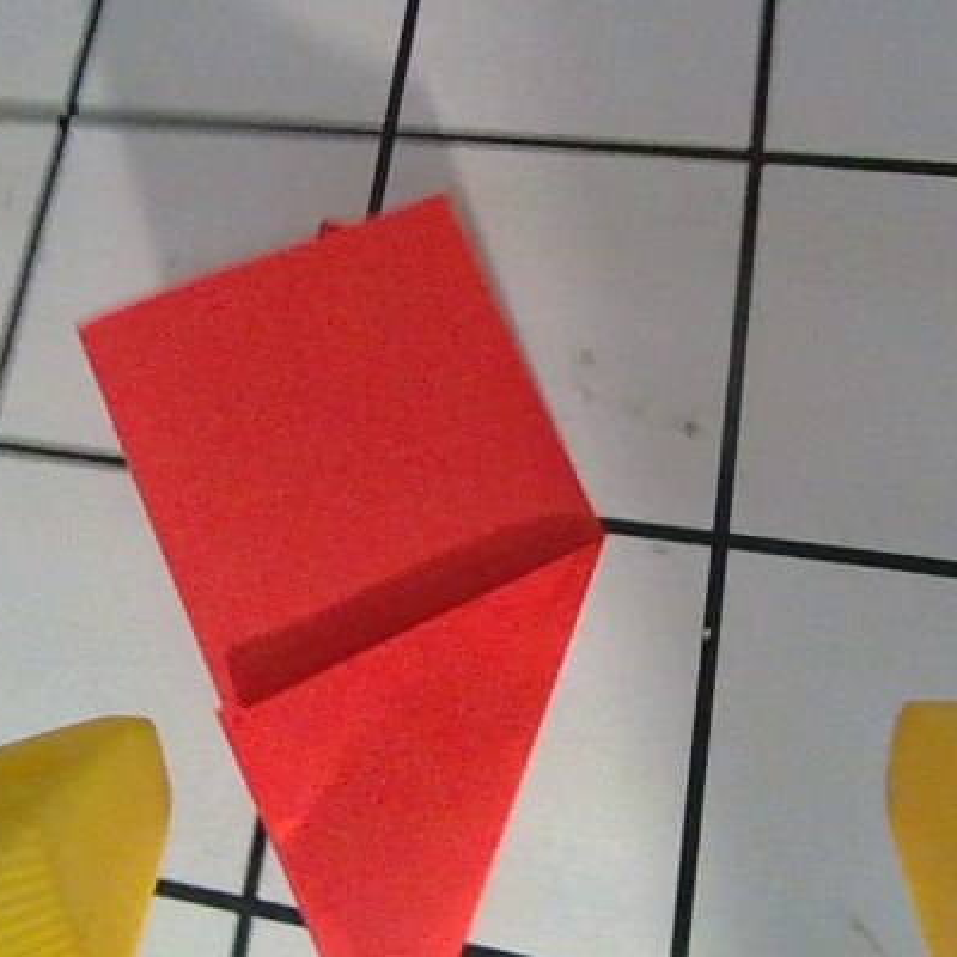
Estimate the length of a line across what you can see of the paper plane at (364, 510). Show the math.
Actual size: about 15.0 cm
Edge pixels: (262, 259), (498, 840)
Size in the image = sqrt((498 - 262)^2 + (840 - 259)^2) = 627 px
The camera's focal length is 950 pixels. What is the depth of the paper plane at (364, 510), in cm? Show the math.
Depth = focal length * actual size / size in the image = 950 * 15.0 / 627 = 22.7 cm
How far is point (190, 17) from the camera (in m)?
0.281
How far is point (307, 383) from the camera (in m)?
0.234
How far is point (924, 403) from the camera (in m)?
0.225
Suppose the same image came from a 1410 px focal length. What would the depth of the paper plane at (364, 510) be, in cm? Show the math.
Depth = focal length * actual size / size in the image = 1410 * 15.0 / 627 = 33.7 cm
